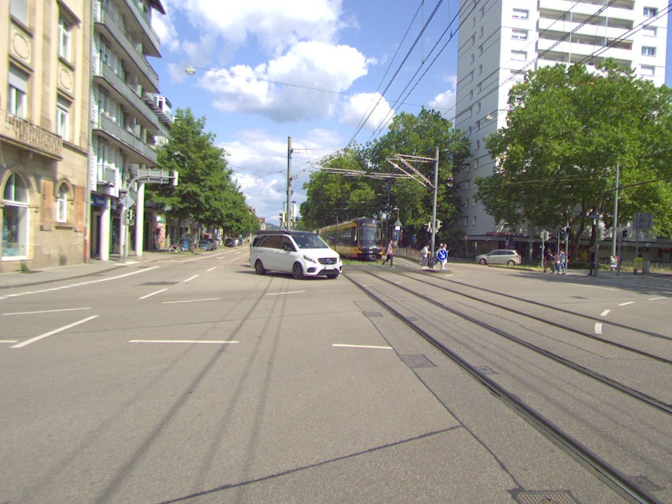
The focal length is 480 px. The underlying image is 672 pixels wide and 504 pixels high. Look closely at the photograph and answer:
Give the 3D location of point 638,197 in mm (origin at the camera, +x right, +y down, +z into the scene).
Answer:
(27411, -4712, 42157)

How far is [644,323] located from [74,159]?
24951 millimetres

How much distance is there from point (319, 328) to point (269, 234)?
13619 mm

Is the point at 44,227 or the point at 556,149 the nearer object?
the point at 44,227

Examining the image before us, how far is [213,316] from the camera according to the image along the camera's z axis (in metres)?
9.53

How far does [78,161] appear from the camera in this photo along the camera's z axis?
25.0 meters

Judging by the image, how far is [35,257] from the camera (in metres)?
21.0

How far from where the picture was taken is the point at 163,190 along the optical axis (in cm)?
4898

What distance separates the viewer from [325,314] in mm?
10003

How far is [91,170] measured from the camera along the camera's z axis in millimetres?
27518

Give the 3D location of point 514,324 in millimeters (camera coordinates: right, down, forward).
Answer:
(3398, 1337, 9006)

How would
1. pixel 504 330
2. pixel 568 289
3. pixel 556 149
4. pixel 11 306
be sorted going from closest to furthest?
pixel 504 330
pixel 11 306
pixel 568 289
pixel 556 149

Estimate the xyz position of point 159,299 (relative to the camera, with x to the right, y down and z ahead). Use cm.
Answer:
(-437, 116, 1238)

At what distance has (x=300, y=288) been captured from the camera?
15.7 metres

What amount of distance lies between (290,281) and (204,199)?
103 ft

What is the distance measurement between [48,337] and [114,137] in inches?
958

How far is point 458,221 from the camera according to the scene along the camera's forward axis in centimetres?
7860

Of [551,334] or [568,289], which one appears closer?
[551,334]

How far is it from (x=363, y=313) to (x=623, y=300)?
9230mm

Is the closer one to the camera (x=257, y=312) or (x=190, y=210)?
(x=257, y=312)

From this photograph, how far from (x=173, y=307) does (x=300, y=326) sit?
3.77 metres

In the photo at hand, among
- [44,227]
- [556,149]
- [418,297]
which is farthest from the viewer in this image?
[556,149]

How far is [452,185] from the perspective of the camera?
243ft
